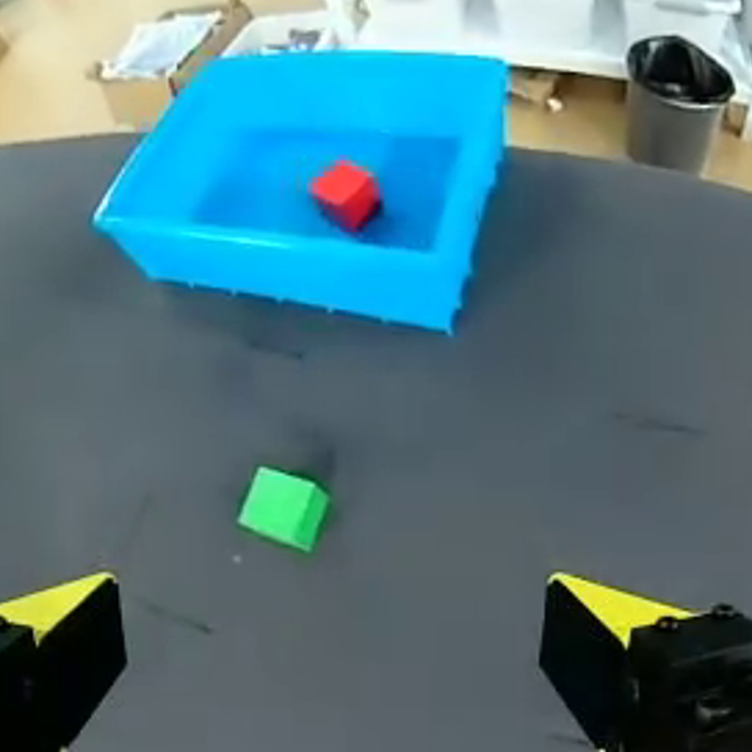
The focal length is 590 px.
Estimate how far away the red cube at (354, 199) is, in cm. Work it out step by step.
Real span: about 4.1 cm
Edge pixels: (326, 171), (373, 218)
Span in the image = sqrt((373 - 326)^2 + (218 - 171)^2) = 66 px
Distance from the camera = focal length * real span / span in the image = 590 * 4.1 / 66 = 36.7 cm
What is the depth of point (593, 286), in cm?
30.8
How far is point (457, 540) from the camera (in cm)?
26.8
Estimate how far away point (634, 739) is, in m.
0.068
